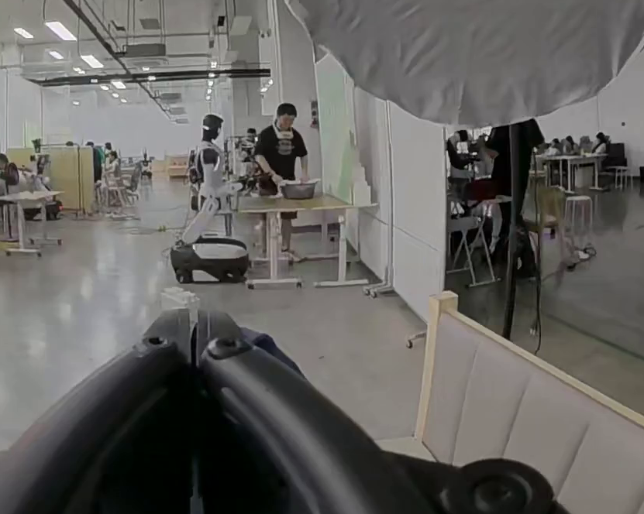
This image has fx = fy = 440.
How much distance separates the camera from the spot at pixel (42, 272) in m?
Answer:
3.98 m
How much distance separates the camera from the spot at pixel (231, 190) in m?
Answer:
3.86 m
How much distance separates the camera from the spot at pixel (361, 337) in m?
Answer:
2.93 m
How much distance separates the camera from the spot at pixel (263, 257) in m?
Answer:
4.64 m
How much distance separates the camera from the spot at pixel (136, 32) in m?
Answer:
6.69 m
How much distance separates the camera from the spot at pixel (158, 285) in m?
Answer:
3.91 m
